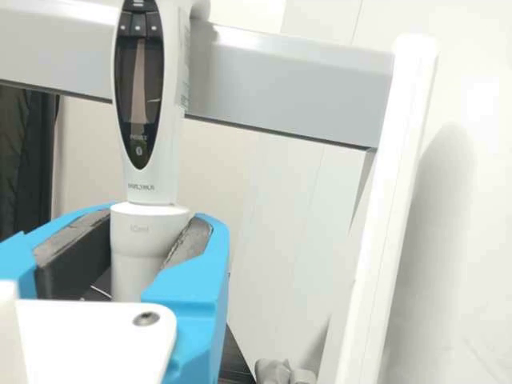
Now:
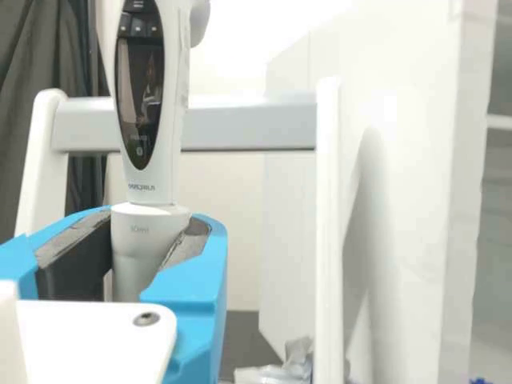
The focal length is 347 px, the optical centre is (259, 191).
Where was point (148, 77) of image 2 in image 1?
moved
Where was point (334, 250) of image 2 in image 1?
[376, 323]
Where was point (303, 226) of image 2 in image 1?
[305, 226]
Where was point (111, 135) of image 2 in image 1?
[34, 60]
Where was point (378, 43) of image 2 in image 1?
out of view
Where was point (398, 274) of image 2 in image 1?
[451, 355]
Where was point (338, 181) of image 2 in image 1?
[405, 213]
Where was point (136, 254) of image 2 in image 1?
moved
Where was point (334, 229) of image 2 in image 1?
[384, 289]
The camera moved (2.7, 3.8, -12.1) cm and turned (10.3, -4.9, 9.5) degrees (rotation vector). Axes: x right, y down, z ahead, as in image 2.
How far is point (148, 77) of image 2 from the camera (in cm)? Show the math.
Same point in image 1: it moved, so can't triangulate
Depth by eye ≈ 10.6 cm
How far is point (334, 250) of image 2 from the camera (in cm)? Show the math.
Same point in image 1: (376, 323)
Lens distortion: small
Corrected for the turn = (376, 323) rotated by (-10.3, 4.9, -9.5) degrees = (451, 380)
Disparity in y = 380 - 250 = 130 px
Pixels from centre = 380 - 191 = 189 px
Depth = (focal length · move down - pixels from centre · move ahead) / disparity = (347 · 3.8 - 189 · (-12.1)) / 130 = (1318.6 - (-2286.9)) / 130 = 3605.5 / 130 = 27.7 cm
